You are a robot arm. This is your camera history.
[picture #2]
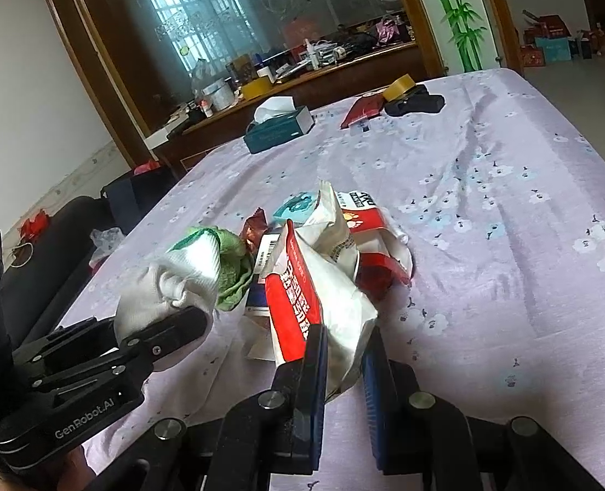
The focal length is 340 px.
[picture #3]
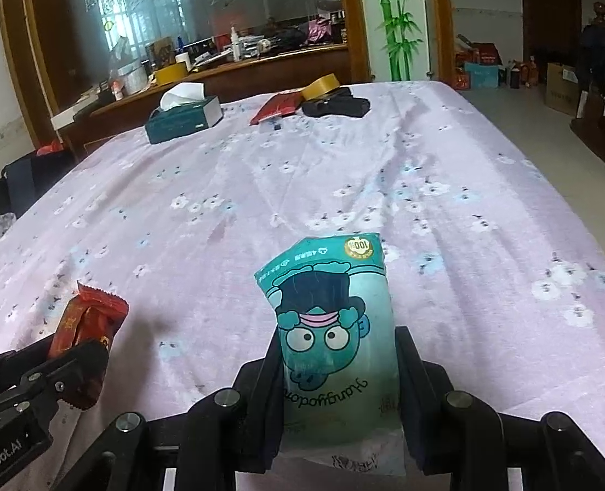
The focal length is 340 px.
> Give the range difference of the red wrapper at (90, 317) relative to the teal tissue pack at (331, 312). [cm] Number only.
5.6
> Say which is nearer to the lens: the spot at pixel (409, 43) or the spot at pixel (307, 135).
spot at pixel (307, 135)
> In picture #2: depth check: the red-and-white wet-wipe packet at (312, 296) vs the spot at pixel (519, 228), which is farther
spot at pixel (519, 228)
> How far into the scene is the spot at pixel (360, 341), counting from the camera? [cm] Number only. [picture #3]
9.8
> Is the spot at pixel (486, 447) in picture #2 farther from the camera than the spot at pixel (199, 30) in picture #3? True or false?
False.
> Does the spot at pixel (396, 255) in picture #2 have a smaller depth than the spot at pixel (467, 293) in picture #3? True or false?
False.
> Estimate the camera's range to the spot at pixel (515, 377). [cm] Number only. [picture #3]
13.5
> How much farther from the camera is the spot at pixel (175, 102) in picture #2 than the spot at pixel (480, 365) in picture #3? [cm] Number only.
133.6
